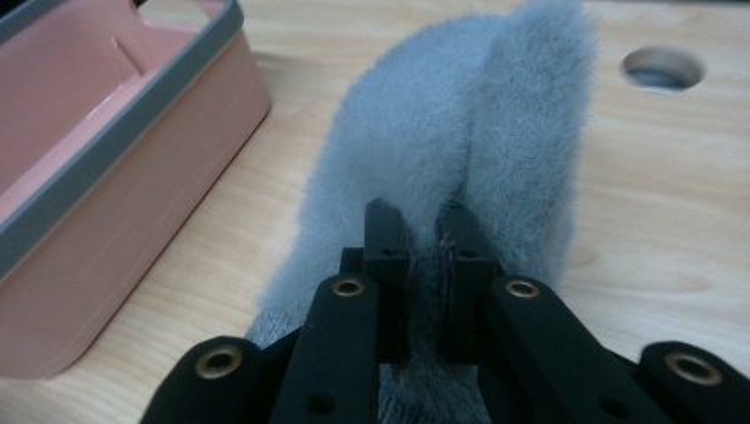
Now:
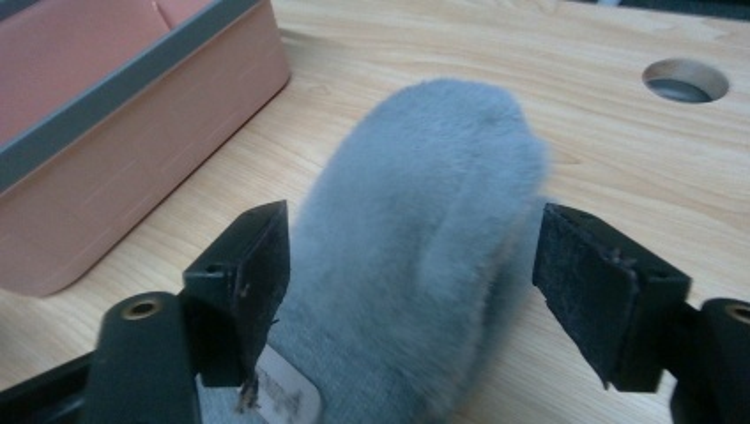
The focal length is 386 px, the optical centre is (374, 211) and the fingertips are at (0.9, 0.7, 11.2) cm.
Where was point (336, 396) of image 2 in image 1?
out of view
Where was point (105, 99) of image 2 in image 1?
[92, 165]
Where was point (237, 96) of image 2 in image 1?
[223, 133]
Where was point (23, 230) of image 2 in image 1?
[22, 316]
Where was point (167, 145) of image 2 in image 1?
[159, 197]
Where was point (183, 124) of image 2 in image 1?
[172, 173]
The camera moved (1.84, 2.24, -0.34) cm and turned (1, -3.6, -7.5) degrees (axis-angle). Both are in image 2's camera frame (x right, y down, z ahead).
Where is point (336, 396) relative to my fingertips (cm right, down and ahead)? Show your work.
In image 1: out of view, so can't triangulate
Estimated depth ≈ 12.0 cm
Right of the camera = (x − centre x) × depth ÷ focal length = (336 − 374) × 12.0 ÷ 386 = -1.2 cm
Down from the camera = (y − centre y) × depth ÷ focal length = (396 − 211) × 12.0 ÷ 386 = 5.8 cm
From the fingertips = (right, down, depth) − fingertips = (-1.2, 5.8, 12.0) − (0.9, 0.7, 11.2) = (-2.1, 5.1, 0.8) cm
Would closing now pinch that exact spot? no
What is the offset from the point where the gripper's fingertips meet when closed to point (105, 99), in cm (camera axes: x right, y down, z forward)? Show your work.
In image 1: (92, 165)
Lens distortion: small
Corrected for the turn = (92, 165) rotated by (-1, 3.6, 7.5) degrees = (136, 140)
Shift in y = 140 − 99 = 41 px
Pixels from centre = 140 − 211 = -71 px
Depth = (focal length × move down − pixels from centre × move ahead) ÷ shift = (386 × 2.24 − (-71) × (-0.34)) ÷ 41 = (864.64 − 24.14) ÷ 41 = 840.5 ÷ 41 = 20.5 cm
Right of the camera ≈ -14.5 cm
Down from the camera ≈ -6.0 cm
From the fingertips = (right, down, depth) − fingertips = (-14.5, -6.0, 20.5) − (0.9, 0.7, 11.2) = (-15.4, -6.7, 9.3) cm
Would closing now pinch that exact spot? no
